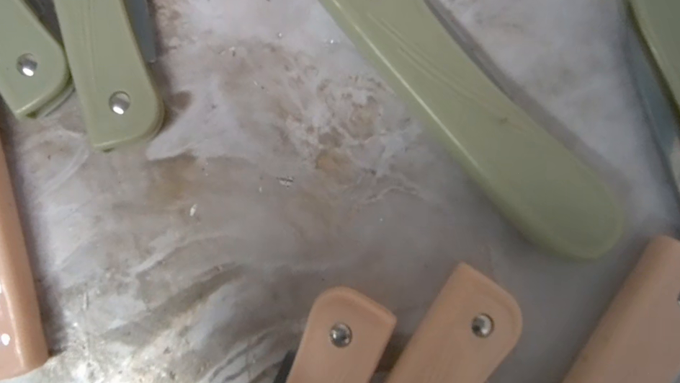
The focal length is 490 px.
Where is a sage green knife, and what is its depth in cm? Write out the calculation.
Pixel: (539, 184)
Edges: (438, 139), (496, 86)
Apparent span = √((496 − 438)² + (139 − 86)²) = 79 px
Actual span ≈ 2.0 cm
Depth = focal length × actual span / apparent span = 490 × 2.0 / 79 = 12.4 cm
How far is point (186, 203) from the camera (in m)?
0.141
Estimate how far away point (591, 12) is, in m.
0.135
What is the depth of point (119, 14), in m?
0.136
